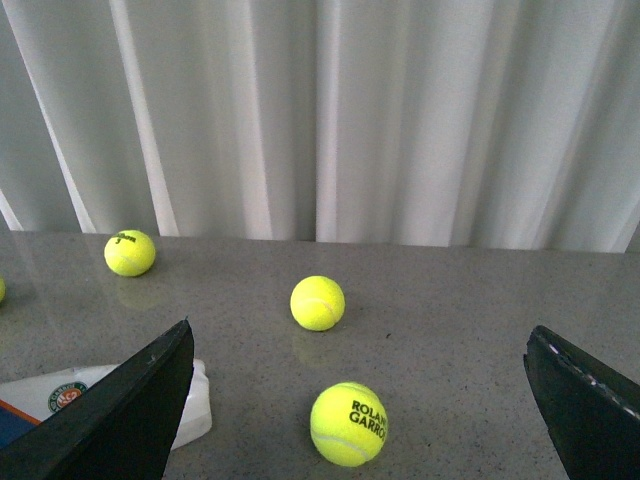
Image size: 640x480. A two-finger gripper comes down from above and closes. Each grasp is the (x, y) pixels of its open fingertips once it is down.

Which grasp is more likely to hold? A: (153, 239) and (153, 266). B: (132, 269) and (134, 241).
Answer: B

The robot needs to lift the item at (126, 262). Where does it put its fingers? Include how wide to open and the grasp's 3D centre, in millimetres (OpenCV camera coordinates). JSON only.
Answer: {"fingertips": [[102, 252], [159, 253]], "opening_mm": 86, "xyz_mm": [-282, 12, 591]}

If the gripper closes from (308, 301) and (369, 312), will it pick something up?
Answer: No

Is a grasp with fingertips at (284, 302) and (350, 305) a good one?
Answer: Yes

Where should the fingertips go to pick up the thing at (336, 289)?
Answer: [[287, 299], [346, 312]]

